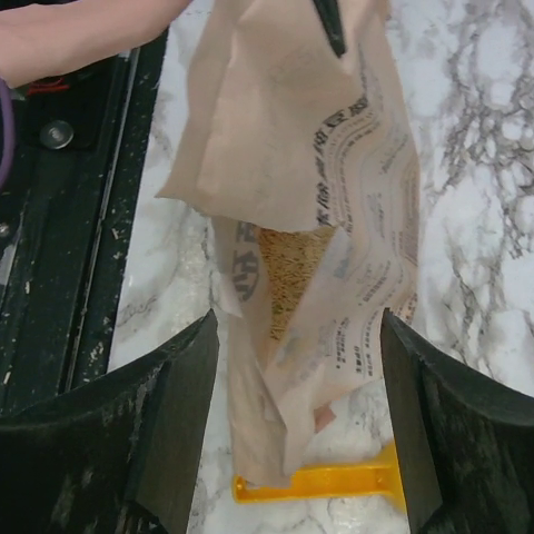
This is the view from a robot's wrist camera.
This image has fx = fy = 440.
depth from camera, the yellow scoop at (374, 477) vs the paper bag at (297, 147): farther
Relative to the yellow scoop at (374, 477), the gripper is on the left.
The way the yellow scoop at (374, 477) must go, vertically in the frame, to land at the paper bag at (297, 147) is up.
